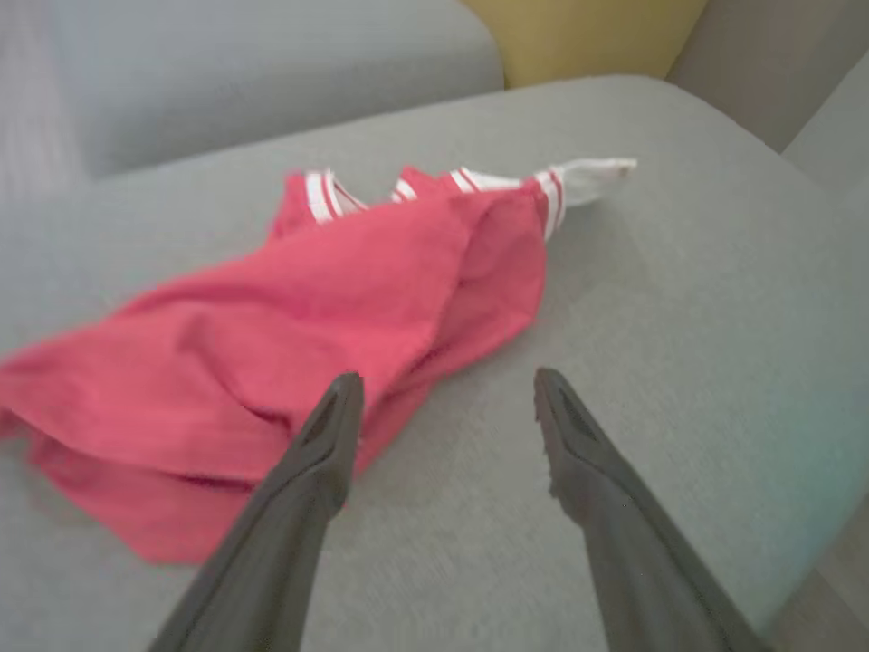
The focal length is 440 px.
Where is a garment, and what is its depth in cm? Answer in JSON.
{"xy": [384, 291], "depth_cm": 21.6}
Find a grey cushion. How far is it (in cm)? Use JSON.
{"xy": [198, 75], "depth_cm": 46.7}
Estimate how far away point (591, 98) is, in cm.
50.4
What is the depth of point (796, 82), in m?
0.670
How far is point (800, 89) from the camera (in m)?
0.689
